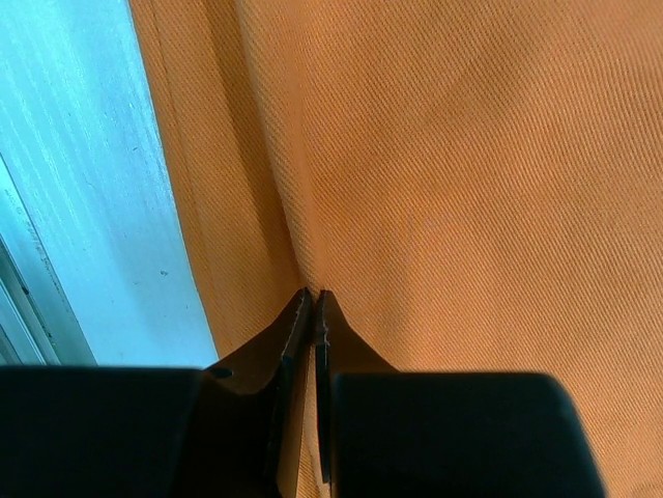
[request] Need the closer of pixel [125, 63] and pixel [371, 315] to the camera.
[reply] pixel [125, 63]
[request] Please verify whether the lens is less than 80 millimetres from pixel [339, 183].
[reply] no
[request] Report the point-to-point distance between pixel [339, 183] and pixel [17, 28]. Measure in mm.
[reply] 111 millimetres
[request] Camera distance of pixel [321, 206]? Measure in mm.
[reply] 143 millimetres
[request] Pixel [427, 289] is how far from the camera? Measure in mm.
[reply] 156 millimetres
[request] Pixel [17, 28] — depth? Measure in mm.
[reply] 127 millimetres
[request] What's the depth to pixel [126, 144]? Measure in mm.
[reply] 143 millimetres
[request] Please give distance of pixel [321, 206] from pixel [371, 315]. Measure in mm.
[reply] 47 millimetres
